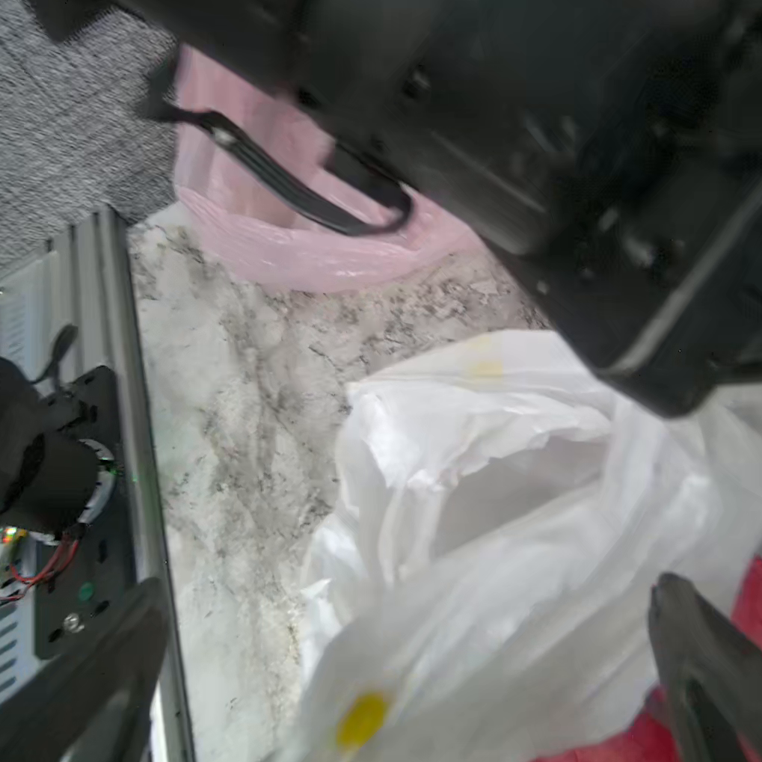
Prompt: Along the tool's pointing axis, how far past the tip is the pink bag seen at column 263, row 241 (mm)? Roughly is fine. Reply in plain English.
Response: It's 322 millimetres.

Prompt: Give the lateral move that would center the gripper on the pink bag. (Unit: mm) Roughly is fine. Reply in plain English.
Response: 122 millimetres to the left or so.

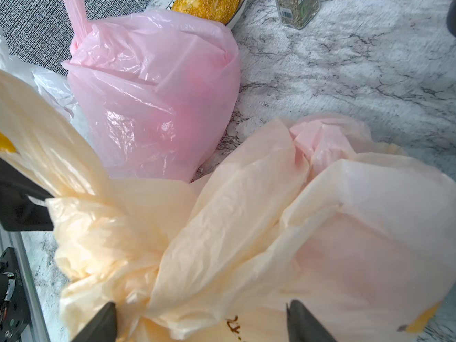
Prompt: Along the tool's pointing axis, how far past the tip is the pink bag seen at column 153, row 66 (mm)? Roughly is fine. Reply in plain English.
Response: It's 238 millimetres.

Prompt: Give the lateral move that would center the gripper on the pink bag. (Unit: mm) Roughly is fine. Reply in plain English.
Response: 61 millimetres to the left or so.

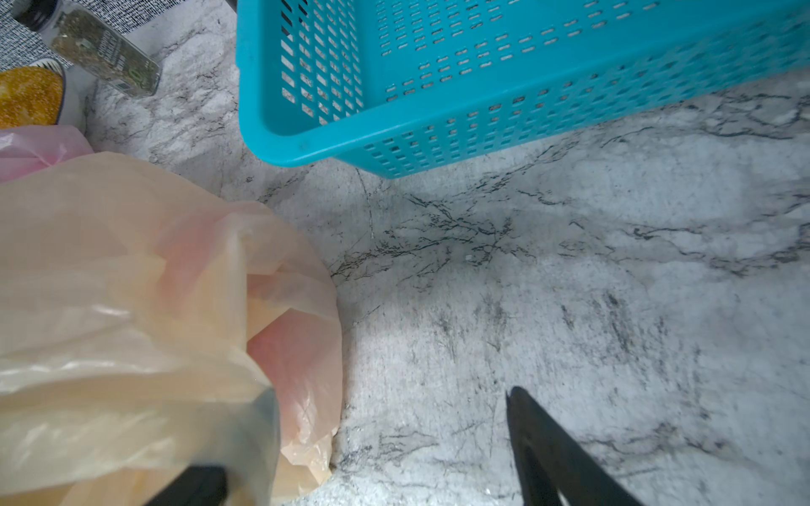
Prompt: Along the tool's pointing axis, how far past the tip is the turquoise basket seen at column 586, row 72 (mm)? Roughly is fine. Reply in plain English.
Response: It's 48 millimetres.

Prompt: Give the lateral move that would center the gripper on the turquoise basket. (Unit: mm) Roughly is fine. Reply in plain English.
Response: 64 millimetres to the right or so.

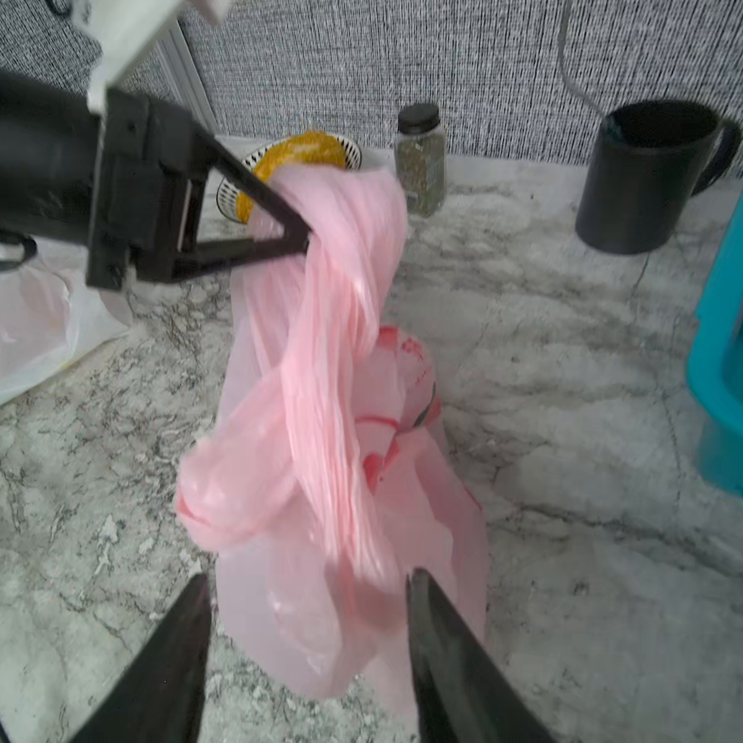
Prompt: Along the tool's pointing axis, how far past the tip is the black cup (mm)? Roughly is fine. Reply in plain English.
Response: It's 301 millimetres.

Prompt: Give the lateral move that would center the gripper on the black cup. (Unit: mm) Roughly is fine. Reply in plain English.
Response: 272 millimetres to the right or so.

